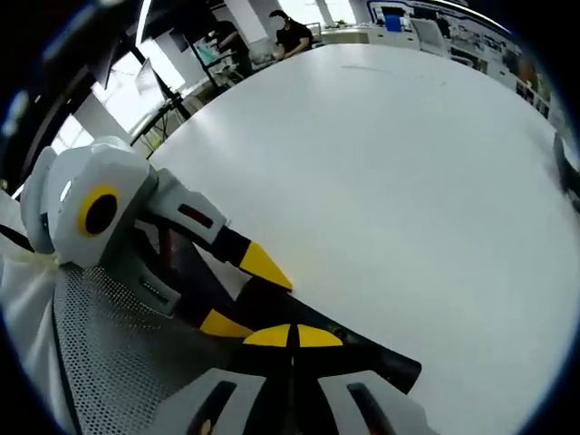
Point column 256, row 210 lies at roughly 0.213 metres from the camera.
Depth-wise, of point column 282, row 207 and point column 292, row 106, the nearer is point column 282, row 207.
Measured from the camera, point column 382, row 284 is 0.136 metres away.
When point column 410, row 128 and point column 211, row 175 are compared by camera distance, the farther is point column 211, row 175.
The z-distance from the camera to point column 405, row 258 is 0.138 metres.
